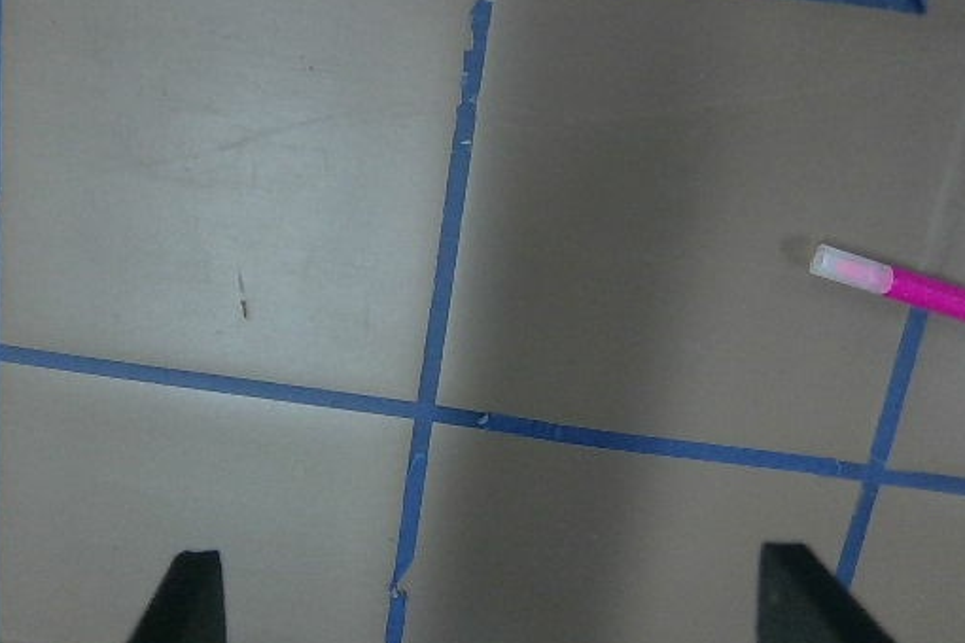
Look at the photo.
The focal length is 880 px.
Measured left/right from the fingertips, the pen at column 914, row 288 sits 23.0 cm to the right.
The pen at column 914, row 288 has a depth from the camera of 42.7 cm.
